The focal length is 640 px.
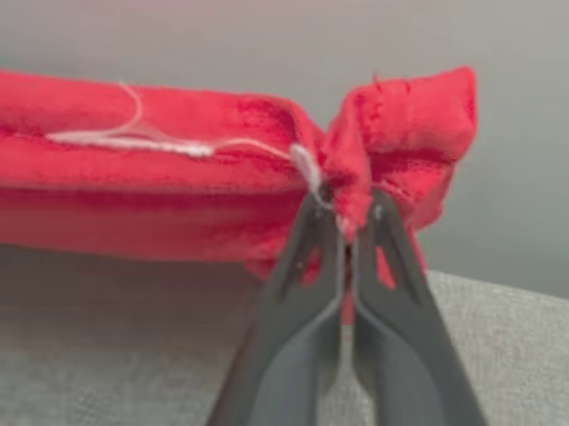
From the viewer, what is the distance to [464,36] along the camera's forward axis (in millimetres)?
320

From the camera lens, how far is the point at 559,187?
373mm

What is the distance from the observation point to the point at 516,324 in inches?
8.90

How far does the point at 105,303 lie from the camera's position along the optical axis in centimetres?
21.3

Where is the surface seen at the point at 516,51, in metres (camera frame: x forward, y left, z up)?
(0.316, -0.120, 0.084)

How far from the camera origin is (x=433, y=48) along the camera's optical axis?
1.084 feet

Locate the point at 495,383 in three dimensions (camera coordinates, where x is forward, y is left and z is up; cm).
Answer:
(20.4, -6.7, -5.4)

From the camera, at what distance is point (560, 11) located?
293mm

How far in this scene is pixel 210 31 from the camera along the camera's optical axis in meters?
0.365

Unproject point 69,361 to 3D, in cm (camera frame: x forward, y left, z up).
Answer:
(19.6, 6.3, -4.3)

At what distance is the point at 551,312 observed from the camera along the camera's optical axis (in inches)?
9.13

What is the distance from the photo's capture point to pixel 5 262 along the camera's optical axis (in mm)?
221
